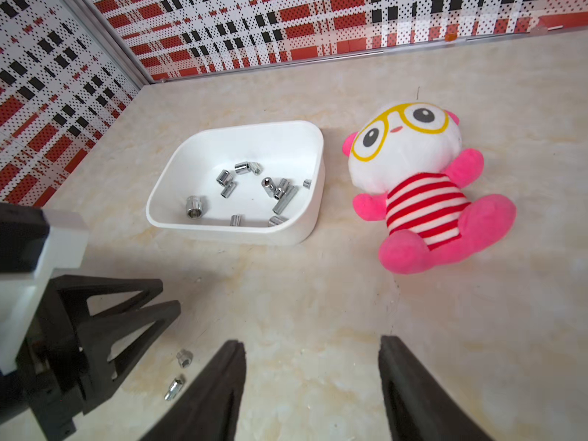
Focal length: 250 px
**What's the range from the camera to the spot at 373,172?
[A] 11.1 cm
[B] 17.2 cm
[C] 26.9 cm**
C

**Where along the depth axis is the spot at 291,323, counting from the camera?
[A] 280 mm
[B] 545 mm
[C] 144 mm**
A

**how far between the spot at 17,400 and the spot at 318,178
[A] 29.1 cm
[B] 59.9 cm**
A

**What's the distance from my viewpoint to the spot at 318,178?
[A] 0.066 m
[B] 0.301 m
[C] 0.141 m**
B

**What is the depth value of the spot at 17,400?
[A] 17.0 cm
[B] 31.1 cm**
A

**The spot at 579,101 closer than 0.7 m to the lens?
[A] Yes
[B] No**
A

